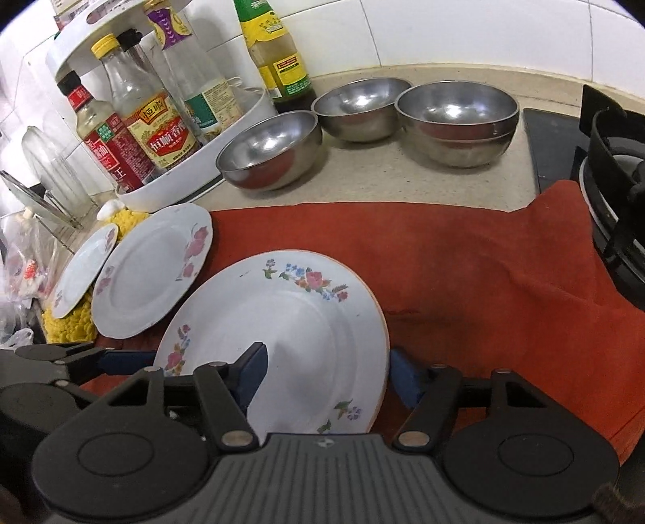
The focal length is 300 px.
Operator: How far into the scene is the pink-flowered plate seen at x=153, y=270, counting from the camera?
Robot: 27.8 cm or so.
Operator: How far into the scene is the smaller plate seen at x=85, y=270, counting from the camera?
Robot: 35.5 cm or so.
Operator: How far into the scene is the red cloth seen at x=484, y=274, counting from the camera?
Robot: 16.1 cm or so.
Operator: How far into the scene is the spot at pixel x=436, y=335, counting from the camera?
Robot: 15.1 cm or so.
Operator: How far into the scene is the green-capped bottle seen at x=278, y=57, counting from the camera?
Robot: 33.3 cm or so.
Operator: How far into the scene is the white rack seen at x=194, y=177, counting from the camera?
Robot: 33.0 cm or so.
